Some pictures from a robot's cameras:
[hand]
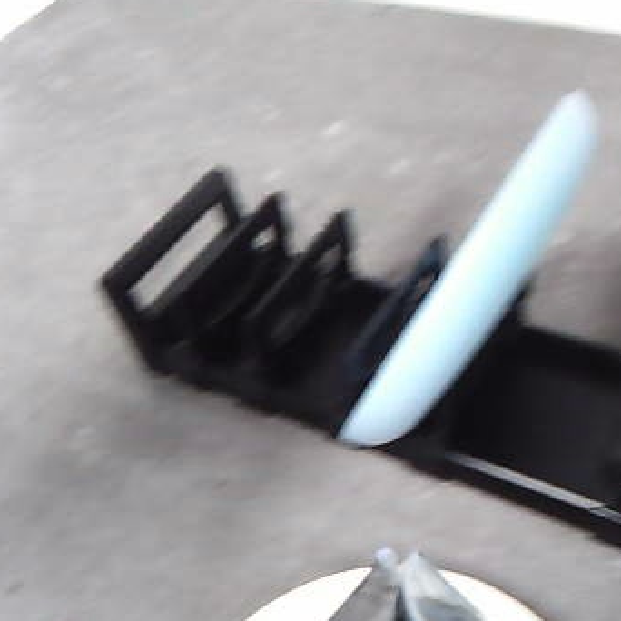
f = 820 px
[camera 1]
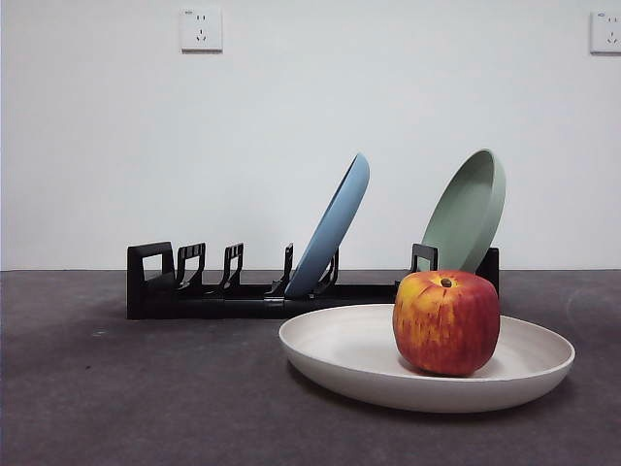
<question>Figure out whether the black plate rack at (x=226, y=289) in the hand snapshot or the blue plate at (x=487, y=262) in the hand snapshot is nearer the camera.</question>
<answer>the blue plate</answer>
